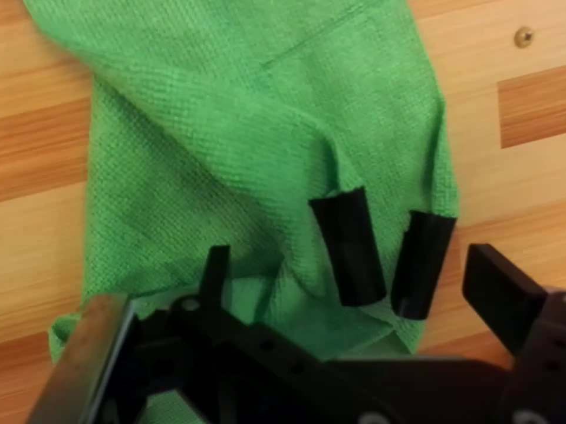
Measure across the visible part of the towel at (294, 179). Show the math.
True size ≈ 14.9 cm
Edges: (88, 179), (453, 179)
Size in pixels = 453 - 88 = 365 px
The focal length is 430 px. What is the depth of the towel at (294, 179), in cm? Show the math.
Distance = focal length * true size / size in pixels = 430 * 14.9 / 365 = 17.6 cm
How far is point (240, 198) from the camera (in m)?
0.176
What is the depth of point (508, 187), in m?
0.195
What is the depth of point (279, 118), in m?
0.164
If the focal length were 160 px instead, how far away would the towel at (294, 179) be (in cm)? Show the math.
Distance = focal length * true size / size in pixels = 160 * 14.9 / 365 = 6.5 cm
